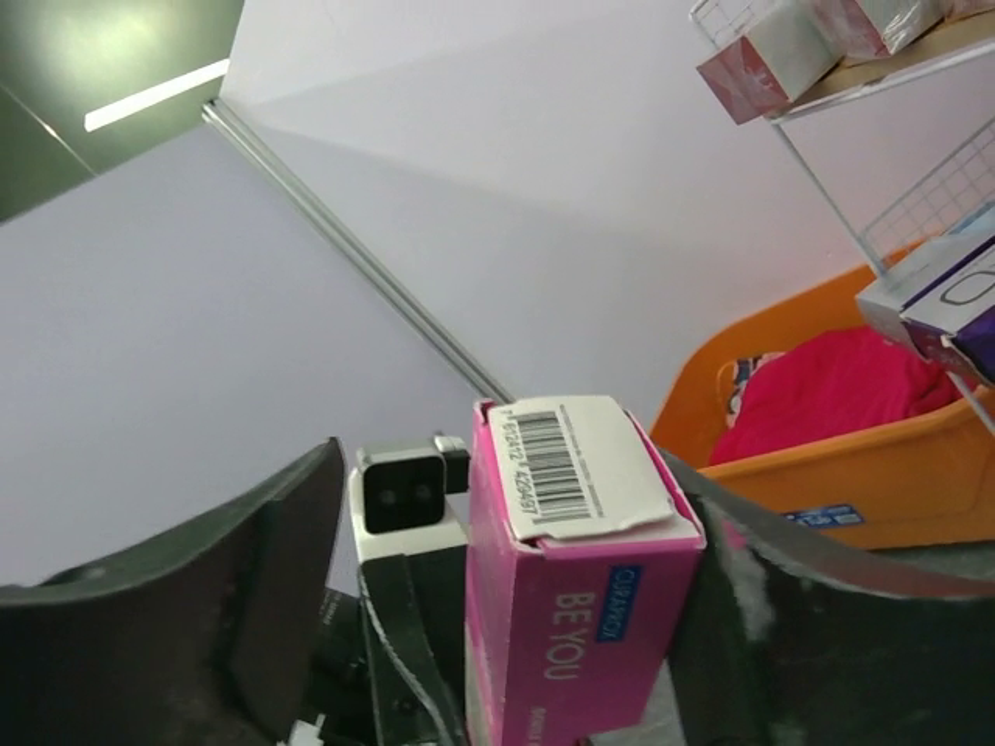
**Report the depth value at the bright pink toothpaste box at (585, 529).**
0.099 m

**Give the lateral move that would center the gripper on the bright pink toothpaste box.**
right: 0.017 m

